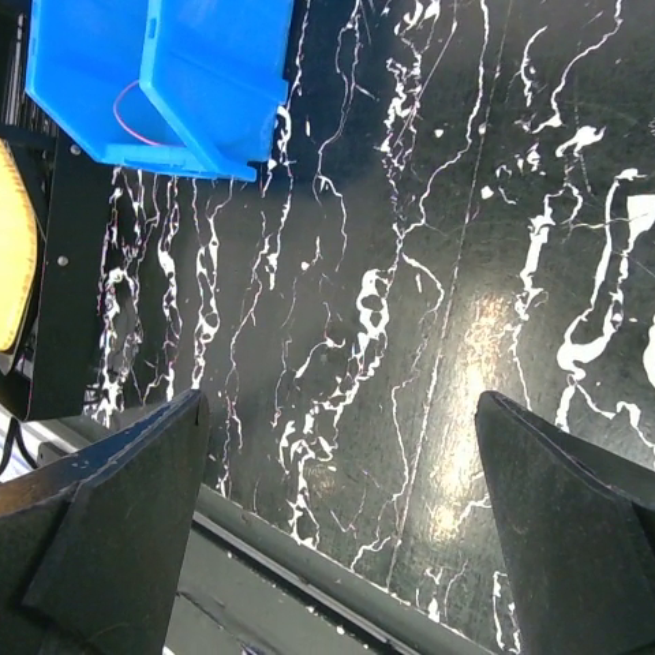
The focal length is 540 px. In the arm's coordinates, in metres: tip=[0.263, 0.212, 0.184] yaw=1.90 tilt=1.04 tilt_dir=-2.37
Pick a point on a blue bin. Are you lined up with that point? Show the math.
Blue bin: pixel (186, 68)
Going straight down, the gripper lands at: (534, 374)
Error right in the image ≈ -0.166 m
Error up in the image ≈ 0.179 m
Image right, in the arm's axes = (cos(yaw), sin(yaw)) = (cos(1.90), sin(1.90)) = (-0.323, 0.946)
Image up, in the arm's axes = (-sin(yaw), cos(yaw)) = (-0.946, -0.323)
Move = error right × image right + error up × image up = -0.166 × (-0.323, 0.946) + 0.179 × (-0.946, -0.323) = (-0.116, -0.215) m
Goal = tip + move = (0.263, 0.212) + (-0.116, -0.215) = (0.147, -0.003) m
Distance to move = √((-0.116)² + (-0.215)²) = 0.244 m
Lined up (within 0.02 m)? 0.244 ≥ 0.02, so no
